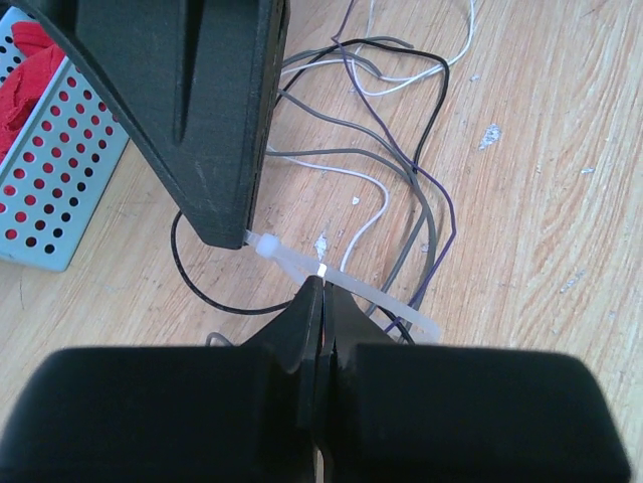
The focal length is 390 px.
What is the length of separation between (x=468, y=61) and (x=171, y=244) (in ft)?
0.805

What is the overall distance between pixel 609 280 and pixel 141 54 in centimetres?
20.1

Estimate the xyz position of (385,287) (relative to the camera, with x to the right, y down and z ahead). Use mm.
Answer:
(34, 24, 213)

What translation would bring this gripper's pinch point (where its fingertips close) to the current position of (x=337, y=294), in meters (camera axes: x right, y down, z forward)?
(0.011, -0.002, -0.029)

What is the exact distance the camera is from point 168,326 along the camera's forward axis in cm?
26.8

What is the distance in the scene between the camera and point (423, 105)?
0.830 feet

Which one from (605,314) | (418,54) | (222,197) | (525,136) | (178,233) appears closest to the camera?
(222,197)

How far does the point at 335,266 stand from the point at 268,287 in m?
0.046

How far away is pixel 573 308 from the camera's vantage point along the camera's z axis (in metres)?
0.173

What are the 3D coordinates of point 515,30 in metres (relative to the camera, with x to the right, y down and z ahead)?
(0.123, -0.134, 0.246)

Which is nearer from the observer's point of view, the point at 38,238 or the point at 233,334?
the point at 233,334

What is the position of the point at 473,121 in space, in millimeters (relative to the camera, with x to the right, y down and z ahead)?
(90, -72, 232)

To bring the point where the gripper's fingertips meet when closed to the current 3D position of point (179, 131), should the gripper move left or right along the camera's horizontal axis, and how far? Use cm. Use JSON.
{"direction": "left", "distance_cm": 3.6}

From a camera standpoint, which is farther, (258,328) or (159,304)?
(159,304)

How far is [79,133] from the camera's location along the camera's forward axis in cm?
33.8

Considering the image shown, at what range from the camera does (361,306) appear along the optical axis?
0.213m

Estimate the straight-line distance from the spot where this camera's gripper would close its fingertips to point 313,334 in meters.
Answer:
0.061

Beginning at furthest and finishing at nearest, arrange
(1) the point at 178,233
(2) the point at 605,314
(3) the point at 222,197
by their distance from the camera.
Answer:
(1) the point at 178,233
(2) the point at 605,314
(3) the point at 222,197

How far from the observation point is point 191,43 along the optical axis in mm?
111

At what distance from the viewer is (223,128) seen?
0.118 metres

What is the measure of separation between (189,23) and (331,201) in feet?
0.508

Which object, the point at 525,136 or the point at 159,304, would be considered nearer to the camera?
the point at 525,136

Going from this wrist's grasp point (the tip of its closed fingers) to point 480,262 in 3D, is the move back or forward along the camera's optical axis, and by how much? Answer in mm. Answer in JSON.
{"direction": "forward", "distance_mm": 49}

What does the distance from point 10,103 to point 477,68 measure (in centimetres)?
43.4

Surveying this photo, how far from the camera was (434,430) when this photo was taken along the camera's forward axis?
0.030 meters

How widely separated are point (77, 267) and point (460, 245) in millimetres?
315

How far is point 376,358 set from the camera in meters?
0.034
